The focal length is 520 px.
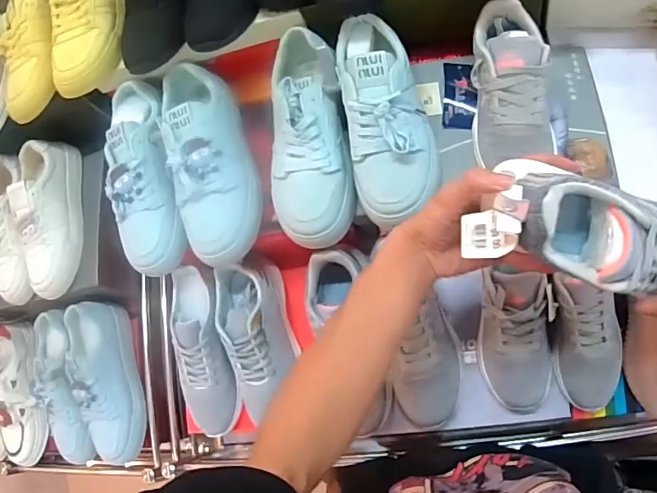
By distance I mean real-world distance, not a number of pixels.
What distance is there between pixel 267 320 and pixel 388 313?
0.253 metres

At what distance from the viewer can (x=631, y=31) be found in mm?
576

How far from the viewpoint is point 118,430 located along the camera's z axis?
691 millimetres

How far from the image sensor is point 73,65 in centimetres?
57.6

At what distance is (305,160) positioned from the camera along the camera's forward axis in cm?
56.6

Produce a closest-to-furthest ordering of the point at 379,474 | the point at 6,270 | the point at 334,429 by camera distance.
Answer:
1. the point at 334,429
2. the point at 379,474
3. the point at 6,270

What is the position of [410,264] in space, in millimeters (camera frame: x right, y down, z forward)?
(70, 15, 441)

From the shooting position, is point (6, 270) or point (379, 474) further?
point (6, 270)

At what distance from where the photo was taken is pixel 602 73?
0.563 meters

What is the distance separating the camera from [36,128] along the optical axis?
67.5 centimetres

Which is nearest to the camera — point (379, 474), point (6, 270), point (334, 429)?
point (334, 429)

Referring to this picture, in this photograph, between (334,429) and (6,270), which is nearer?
(334,429)

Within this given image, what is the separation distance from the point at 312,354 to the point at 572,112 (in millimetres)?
412

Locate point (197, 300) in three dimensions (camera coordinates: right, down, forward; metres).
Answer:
(-0.172, 0.067, 0.664)

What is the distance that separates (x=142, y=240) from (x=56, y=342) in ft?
0.908

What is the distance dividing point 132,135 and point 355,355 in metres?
0.387

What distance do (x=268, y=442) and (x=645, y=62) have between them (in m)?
0.622

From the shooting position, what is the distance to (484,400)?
63.1 centimetres

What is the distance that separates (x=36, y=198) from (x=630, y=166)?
2.501ft

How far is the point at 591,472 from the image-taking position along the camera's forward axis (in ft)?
1.563

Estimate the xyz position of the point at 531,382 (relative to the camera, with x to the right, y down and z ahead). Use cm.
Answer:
(24.3, 16.1, 57.6)

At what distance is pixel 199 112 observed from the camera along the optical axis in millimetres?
587
